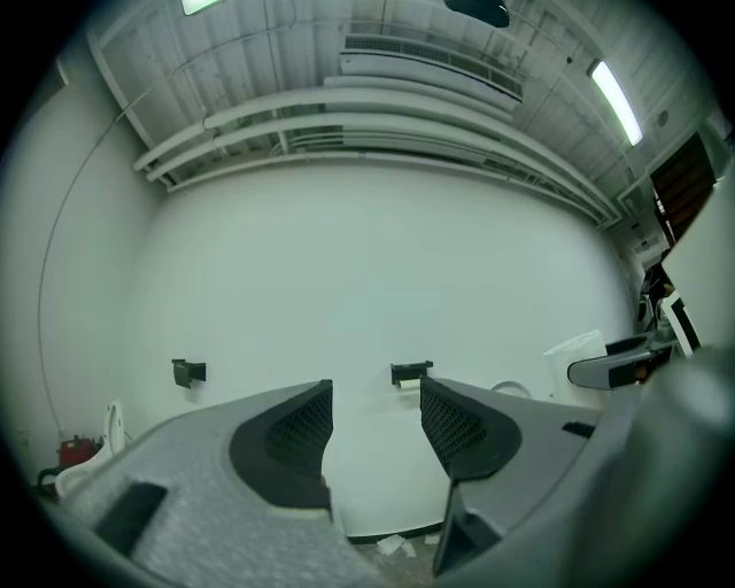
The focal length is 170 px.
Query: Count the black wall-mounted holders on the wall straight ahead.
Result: There are two black holders on the wall.
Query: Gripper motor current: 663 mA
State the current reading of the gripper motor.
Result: 663 mA
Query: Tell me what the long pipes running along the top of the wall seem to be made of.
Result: Painted metal
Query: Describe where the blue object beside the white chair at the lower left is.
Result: That object is red, not blue.
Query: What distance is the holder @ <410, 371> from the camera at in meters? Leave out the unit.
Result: 0.731
